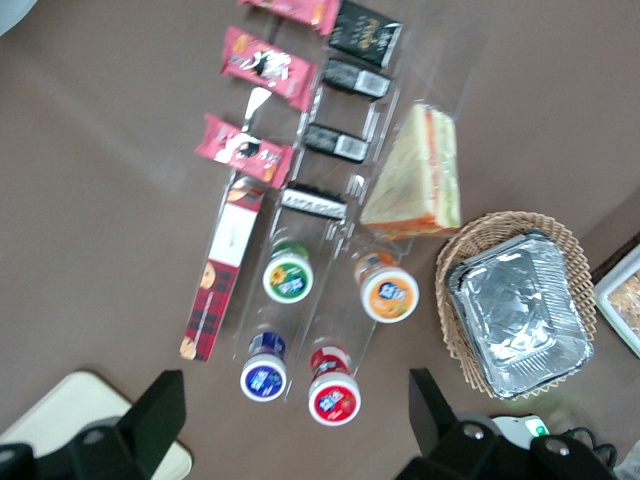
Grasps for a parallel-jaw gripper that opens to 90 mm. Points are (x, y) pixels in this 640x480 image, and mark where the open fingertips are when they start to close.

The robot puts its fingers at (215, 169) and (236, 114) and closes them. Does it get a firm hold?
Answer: Yes

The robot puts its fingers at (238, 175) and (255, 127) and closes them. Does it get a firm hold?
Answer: No

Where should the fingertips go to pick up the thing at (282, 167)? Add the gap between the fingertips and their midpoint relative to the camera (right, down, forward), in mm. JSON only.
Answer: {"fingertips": [[217, 166], [239, 120]], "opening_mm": 70, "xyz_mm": [-130, -131, 520]}

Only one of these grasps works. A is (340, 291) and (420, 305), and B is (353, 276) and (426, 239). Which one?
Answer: A

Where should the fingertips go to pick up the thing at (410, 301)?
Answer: [[352, 303], [416, 268]]

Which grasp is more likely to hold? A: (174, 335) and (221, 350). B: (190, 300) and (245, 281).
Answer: B

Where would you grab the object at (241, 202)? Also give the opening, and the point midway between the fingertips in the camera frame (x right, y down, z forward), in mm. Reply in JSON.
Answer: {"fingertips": [[201, 265], [245, 280]], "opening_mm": 61, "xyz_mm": [-135, 43, 515]}

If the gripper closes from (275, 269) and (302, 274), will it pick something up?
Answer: No

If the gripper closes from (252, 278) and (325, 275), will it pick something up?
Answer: Yes

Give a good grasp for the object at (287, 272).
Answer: [[257, 267], [320, 276]]

